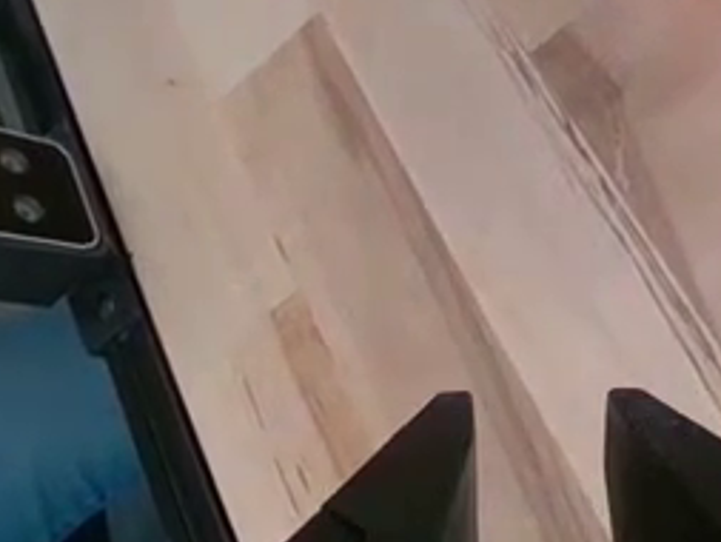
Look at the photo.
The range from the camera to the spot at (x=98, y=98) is 12.8in.
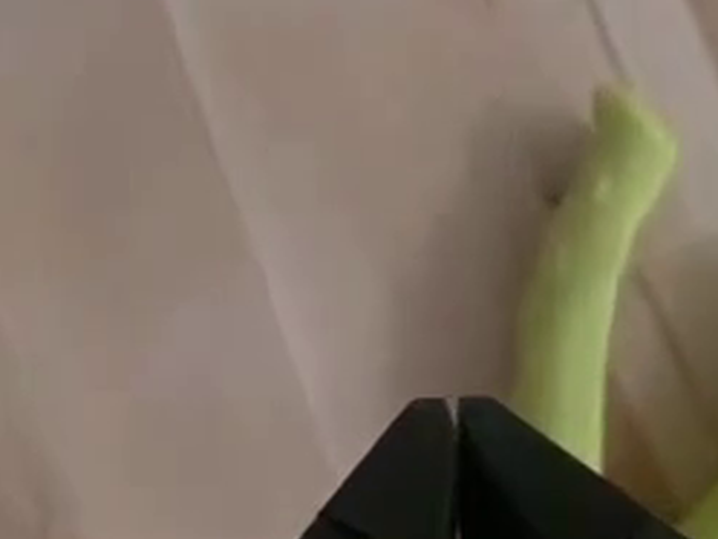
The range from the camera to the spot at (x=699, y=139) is 6.4in.
